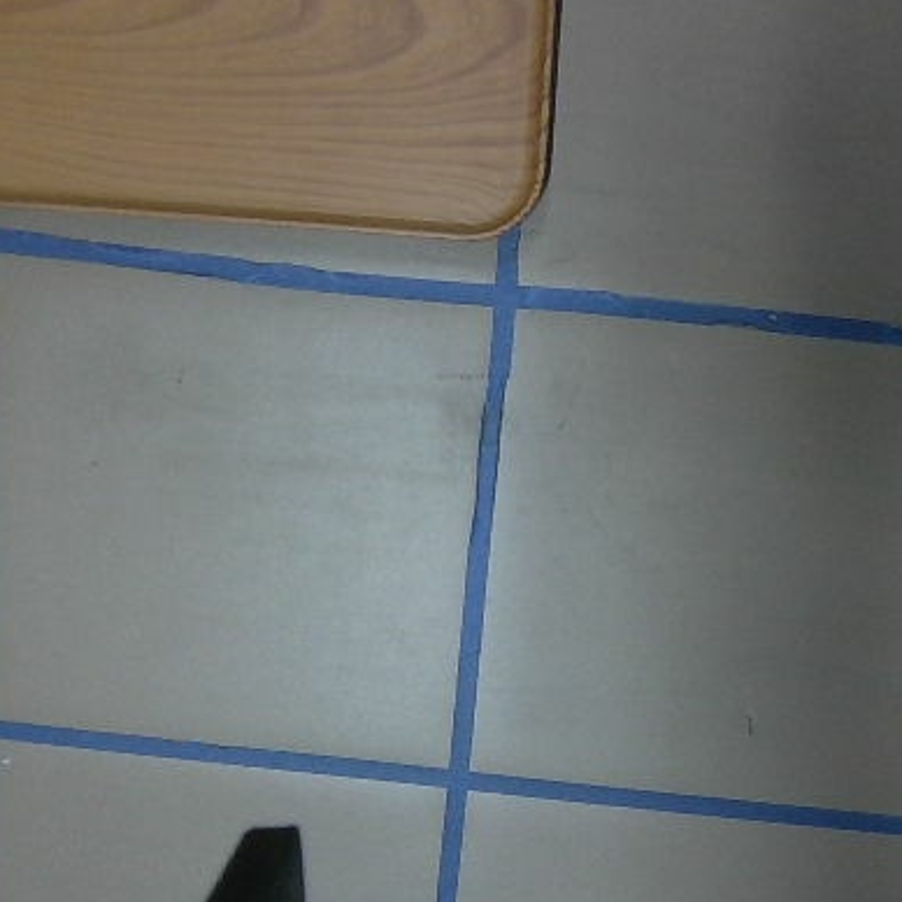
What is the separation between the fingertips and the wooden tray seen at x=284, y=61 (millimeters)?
412
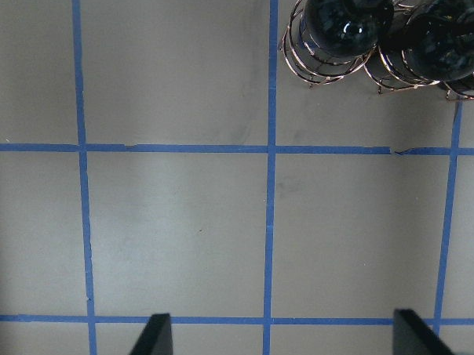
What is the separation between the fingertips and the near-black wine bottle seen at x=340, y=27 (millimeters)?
225
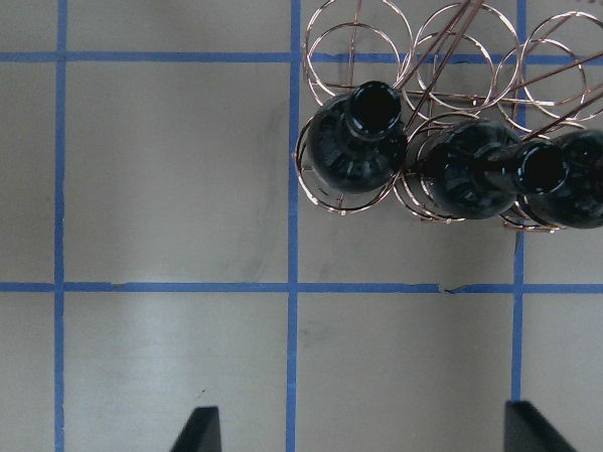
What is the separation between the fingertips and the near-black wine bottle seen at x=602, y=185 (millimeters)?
235
